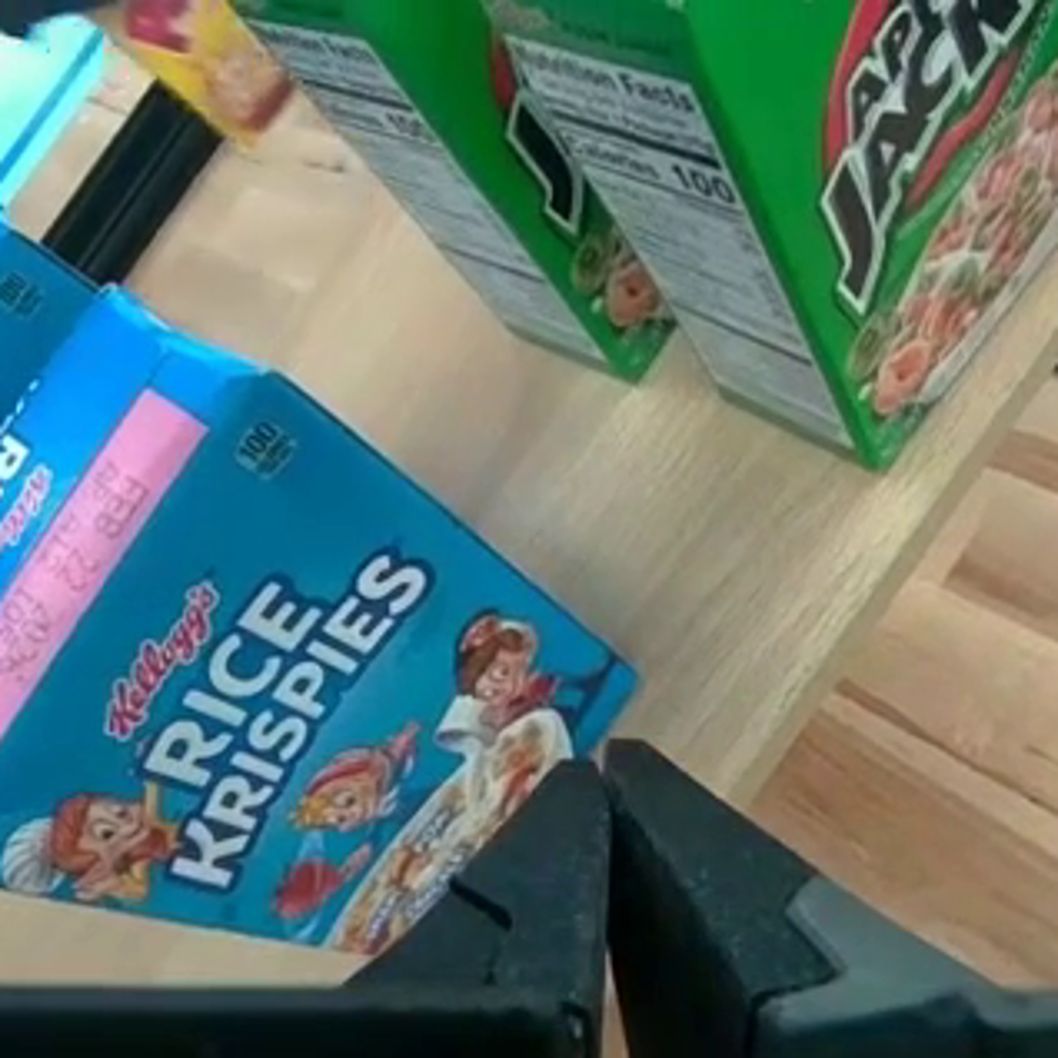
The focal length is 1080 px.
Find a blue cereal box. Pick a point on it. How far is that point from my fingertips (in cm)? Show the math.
Where the fingertips would meet: at (596, 785), depth ~ 10.9 cm
Blue cereal box: at (204, 693), depth ~ 14.3 cm
Ahead = object depth - fingertip depth = 14.3 - 10.9 = 3.4 cm
Right of the fingertips ~ -4.9 cm
Down from the fingertips ~ -0.6 cm
Total distance = sqrt(ahead**2 + right**2 + down**2) = sqrt(3.4**2 + (-4.9)**2 + (-0.6)**2) = 6.0 cm
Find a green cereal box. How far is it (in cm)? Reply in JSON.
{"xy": [826, 148], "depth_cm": 14.9}
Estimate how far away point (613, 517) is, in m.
0.242
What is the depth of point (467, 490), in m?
0.265
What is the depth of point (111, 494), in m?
0.127
